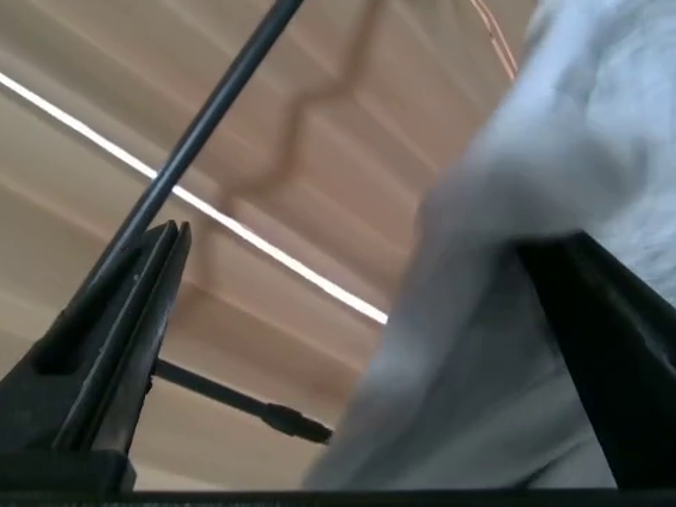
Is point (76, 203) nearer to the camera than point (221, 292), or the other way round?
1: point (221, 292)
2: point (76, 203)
2
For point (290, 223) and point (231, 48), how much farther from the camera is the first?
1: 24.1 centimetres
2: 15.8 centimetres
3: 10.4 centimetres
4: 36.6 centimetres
3
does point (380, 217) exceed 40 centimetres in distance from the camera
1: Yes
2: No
1
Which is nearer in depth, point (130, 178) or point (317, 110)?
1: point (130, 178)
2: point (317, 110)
1
